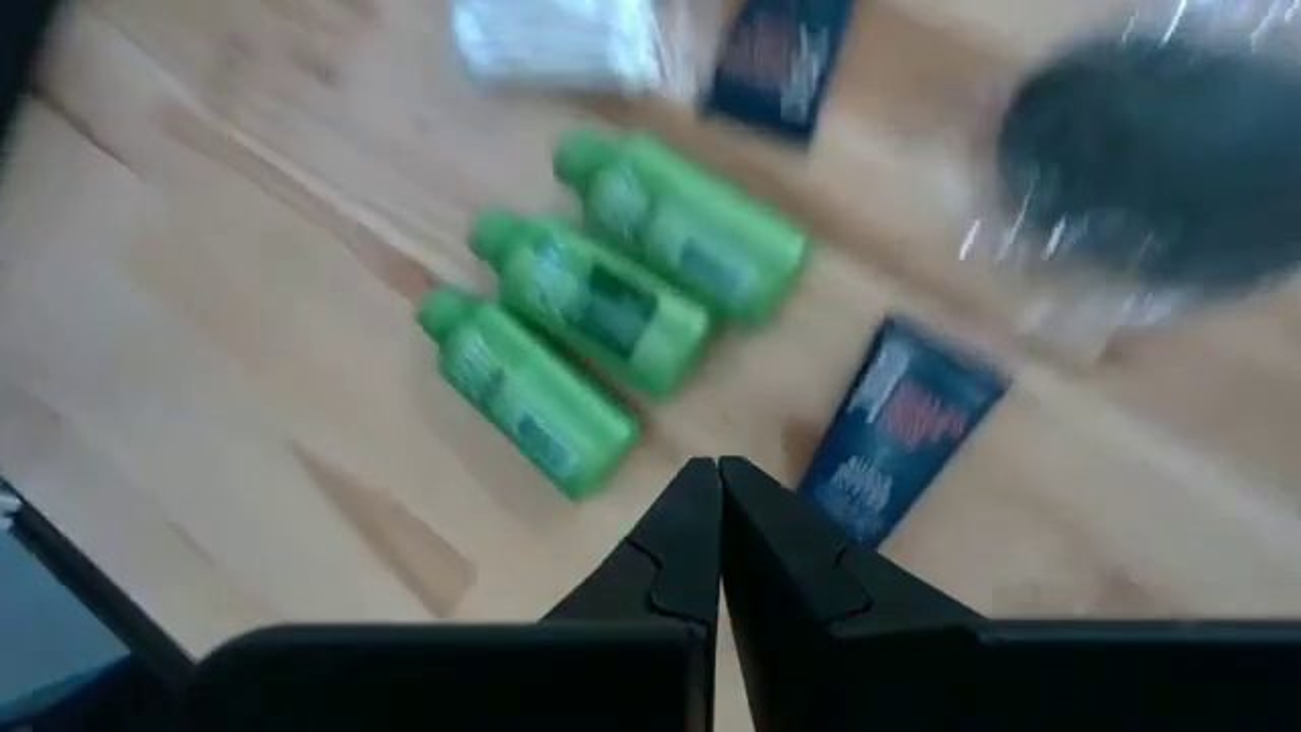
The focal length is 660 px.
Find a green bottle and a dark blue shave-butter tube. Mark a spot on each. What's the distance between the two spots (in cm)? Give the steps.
Green bottle: at (572, 430), depth: about 23.5 cm
Dark blue shave-butter tube: at (923, 395), depth: about 21.5 cm
Gap across the image: about 11.8 cm
Depth gap = 23.5 - 21.5 = 2.0 cm
Total distance = sqrt(gap across the image^2 + depth gap^2) = sqrt(11.8^2 + 2.0^2) = 12.0 cm
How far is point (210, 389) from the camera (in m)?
0.315
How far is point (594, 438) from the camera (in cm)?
23.4
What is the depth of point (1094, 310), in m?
0.210
